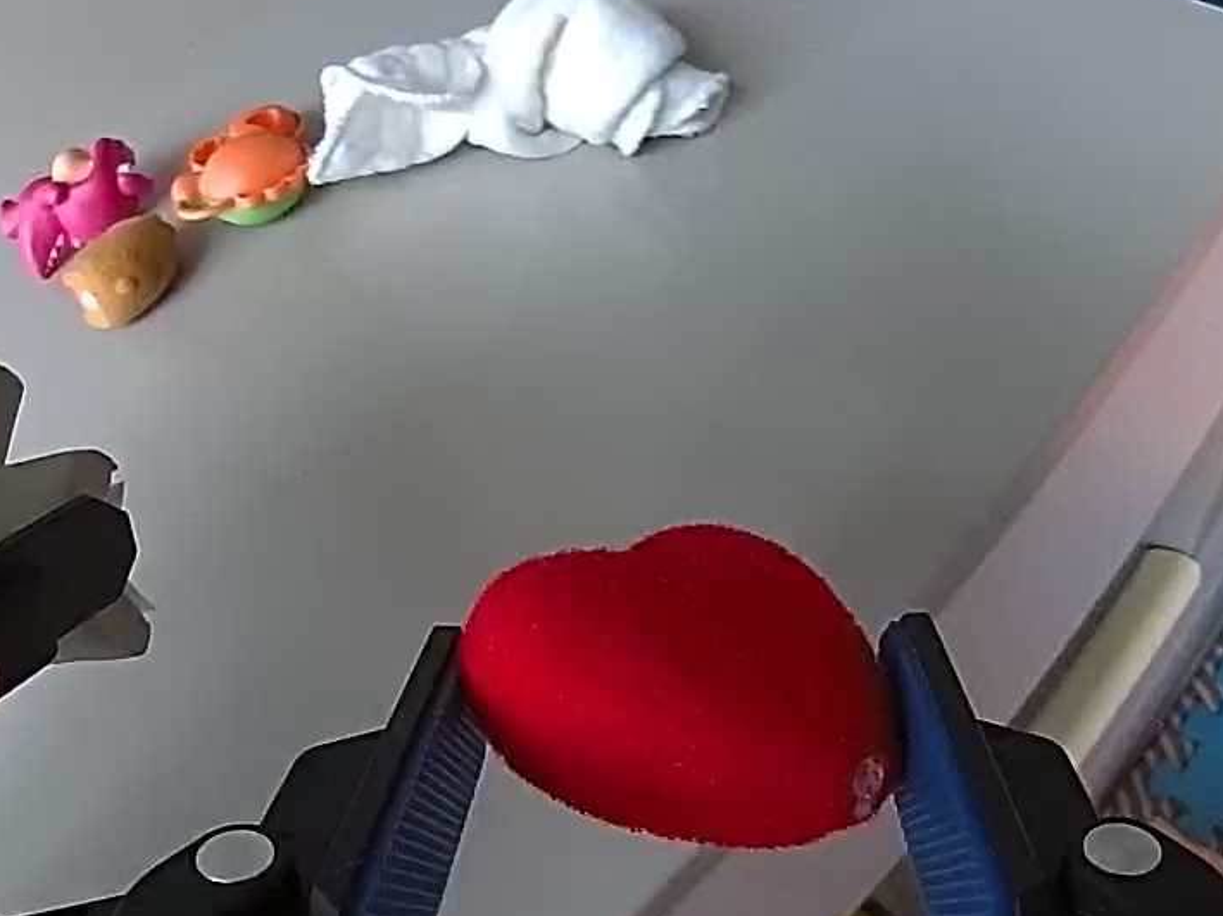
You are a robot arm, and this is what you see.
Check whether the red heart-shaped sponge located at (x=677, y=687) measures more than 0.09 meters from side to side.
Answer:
No.
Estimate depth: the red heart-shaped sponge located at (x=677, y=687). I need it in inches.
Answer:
Around 4 inches.
